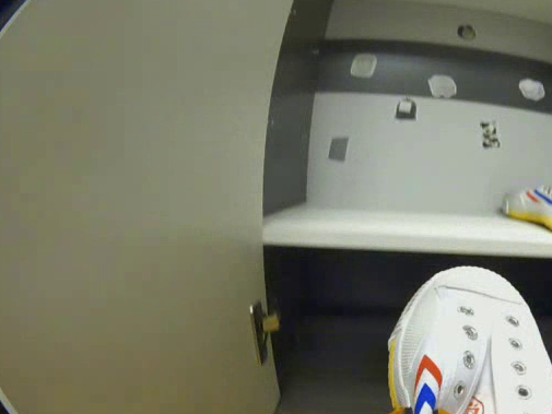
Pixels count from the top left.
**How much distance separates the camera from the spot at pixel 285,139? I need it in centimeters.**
41.1 cm

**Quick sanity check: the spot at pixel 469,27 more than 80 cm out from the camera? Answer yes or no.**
No

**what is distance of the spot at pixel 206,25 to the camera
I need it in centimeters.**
16.9 cm

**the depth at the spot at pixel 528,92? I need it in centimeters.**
43.8 cm

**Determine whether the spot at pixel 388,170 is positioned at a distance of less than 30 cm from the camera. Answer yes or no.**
No

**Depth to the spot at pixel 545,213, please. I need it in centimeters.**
26.8 cm

